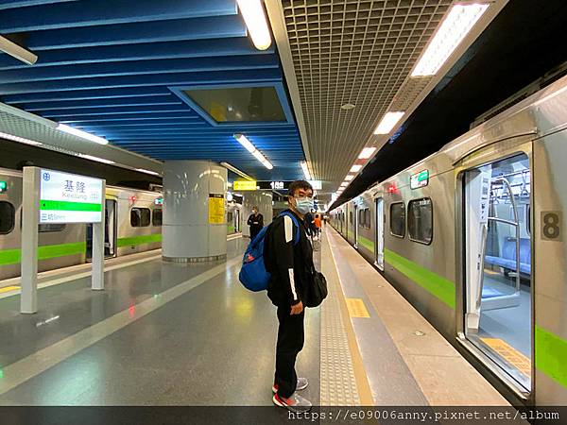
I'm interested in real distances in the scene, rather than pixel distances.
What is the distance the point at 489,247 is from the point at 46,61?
31.2 ft

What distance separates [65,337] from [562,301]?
4310mm

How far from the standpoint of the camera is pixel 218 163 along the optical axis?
32.8 ft

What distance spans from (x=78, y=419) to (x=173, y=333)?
1.51 meters

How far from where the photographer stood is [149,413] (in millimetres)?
2152

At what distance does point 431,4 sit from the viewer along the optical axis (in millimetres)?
2498

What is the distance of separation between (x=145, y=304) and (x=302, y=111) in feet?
12.3

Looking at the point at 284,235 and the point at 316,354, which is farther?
the point at 316,354

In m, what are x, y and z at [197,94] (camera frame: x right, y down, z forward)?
(-1.26, -1.74, 4.74)

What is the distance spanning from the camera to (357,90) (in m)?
4.12

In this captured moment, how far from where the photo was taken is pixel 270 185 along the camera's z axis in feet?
50.4

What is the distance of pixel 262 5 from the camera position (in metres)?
2.51

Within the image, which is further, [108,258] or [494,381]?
[108,258]

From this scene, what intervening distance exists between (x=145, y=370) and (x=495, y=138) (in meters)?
3.37

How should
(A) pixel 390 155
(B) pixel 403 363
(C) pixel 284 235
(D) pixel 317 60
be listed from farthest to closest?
(A) pixel 390 155 → (D) pixel 317 60 → (B) pixel 403 363 → (C) pixel 284 235

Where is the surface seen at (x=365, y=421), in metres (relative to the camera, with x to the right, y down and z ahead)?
(0.52, 1.32, 2.03)

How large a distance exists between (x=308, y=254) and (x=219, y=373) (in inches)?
52.5

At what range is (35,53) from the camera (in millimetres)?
3705

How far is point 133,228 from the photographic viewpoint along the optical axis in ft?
34.6

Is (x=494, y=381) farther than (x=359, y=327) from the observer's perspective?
No

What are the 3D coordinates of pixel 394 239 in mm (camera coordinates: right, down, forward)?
(2161, 524, 6242)

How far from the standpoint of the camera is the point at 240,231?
2545cm

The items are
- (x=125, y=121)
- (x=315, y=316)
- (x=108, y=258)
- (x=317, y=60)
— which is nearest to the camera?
(x=317, y=60)
